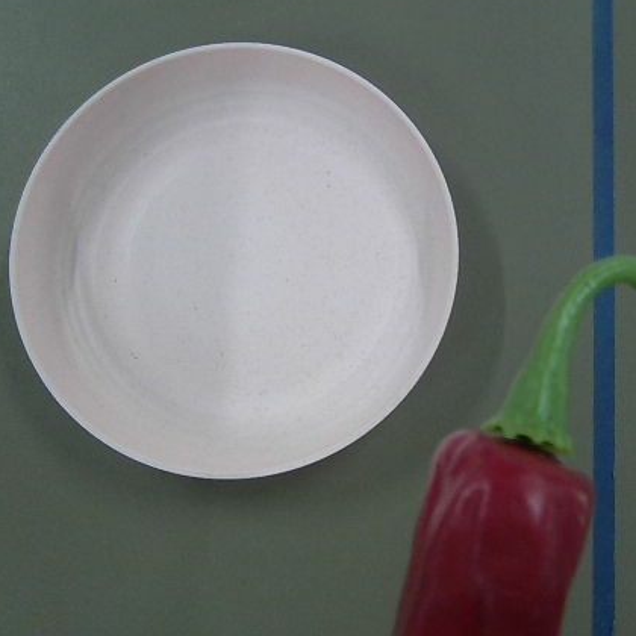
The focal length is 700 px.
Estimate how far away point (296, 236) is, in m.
0.340
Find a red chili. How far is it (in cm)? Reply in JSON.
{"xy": [503, 524], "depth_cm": 11.9}
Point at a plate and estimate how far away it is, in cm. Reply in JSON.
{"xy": [233, 241], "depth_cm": 33.9}
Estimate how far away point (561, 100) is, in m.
0.353
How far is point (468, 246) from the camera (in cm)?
34.2
